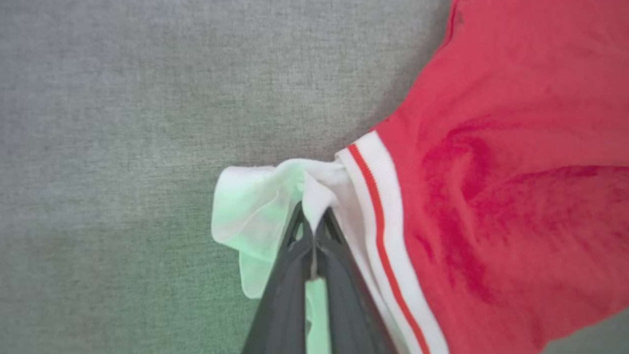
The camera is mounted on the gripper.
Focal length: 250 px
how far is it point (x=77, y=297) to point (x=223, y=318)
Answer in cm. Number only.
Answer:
6.3
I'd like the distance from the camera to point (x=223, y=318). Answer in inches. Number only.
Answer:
4.3
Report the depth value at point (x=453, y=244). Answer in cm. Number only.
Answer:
11.4
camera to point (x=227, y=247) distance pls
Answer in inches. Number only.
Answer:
4.3
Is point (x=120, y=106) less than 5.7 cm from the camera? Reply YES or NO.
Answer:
NO
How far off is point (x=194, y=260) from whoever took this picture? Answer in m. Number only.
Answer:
0.107
